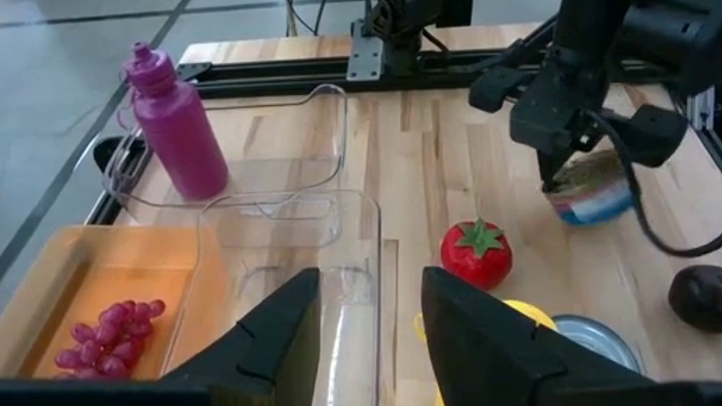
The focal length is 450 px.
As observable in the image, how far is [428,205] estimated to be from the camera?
53.7 centimetres

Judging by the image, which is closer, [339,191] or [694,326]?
[694,326]

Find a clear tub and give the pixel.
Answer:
[300,251]

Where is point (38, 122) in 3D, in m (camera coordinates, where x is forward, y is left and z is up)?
(2.272, 1.703, 0.425)

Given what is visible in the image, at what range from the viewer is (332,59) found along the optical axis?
73.8 centimetres

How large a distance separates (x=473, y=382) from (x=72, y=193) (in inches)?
86.90

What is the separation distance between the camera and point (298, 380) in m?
0.073

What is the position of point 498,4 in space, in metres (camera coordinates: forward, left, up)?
(2.521, -0.749, 1.083)

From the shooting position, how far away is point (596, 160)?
474 millimetres

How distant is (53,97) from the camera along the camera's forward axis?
95.60 inches

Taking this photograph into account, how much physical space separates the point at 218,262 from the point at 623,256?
16.28 inches

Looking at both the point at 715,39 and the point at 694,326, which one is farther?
the point at 694,326

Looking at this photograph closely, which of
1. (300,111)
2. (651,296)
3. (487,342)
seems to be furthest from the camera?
(300,111)

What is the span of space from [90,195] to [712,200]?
80.62 inches

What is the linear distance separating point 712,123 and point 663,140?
26.9 centimetres

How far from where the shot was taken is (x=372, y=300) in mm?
459

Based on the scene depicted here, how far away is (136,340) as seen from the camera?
41.6 centimetres

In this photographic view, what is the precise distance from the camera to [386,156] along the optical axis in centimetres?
59.8
